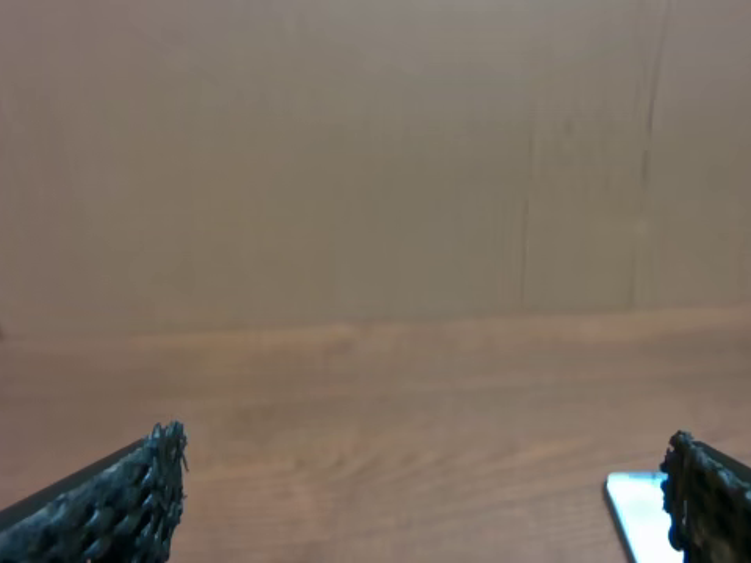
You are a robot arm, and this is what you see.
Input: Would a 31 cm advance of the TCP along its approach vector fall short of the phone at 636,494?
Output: nope
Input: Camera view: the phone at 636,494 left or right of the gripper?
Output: right
